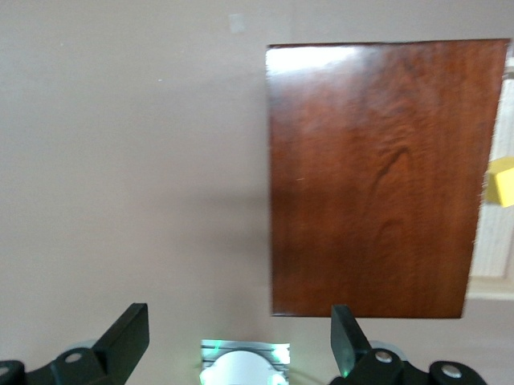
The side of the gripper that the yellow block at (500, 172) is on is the right.
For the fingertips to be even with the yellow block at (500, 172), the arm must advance 246 millimetres.
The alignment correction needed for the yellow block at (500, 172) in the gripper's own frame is 325 millimetres right and 71 millimetres up.
